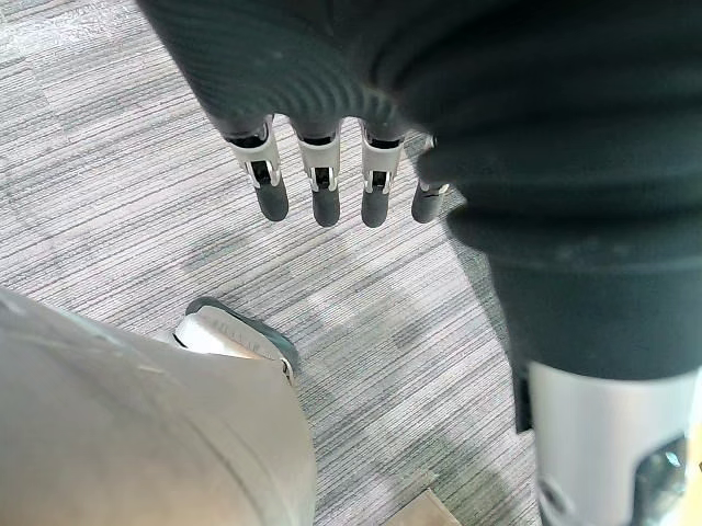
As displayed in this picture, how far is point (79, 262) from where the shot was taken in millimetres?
460

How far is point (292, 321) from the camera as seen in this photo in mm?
519

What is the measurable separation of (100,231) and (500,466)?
73.7 cm

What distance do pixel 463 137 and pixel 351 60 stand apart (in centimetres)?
2.8

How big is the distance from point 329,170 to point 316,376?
0.424 meters

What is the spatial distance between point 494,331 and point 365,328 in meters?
0.238

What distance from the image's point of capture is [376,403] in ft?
1.765

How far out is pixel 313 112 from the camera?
3.77 inches

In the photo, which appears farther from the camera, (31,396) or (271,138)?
(271,138)

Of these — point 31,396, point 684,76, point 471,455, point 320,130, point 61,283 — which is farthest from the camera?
point 471,455

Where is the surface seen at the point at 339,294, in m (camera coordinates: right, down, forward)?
(-0.034, 0.034, 0.539)

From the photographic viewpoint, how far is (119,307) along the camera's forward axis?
1.533 ft

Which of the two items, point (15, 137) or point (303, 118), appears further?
point (15, 137)

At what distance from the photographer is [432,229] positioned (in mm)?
587

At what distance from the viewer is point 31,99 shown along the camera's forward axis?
46.2 cm

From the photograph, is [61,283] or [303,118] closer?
[303,118]

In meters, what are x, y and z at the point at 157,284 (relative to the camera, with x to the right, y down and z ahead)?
(-0.294, 0.016, 0.480)

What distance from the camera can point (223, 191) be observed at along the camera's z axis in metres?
0.512

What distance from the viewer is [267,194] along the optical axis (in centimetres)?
16.7

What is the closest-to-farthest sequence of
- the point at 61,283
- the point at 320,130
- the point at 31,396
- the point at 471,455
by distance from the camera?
1. the point at 31,396
2. the point at 320,130
3. the point at 61,283
4. the point at 471,455

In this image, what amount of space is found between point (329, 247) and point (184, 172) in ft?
0.801

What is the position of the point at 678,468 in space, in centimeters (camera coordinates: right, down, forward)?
(5.0, 3.1, 5.1)

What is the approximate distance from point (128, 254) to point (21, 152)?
0.200 m
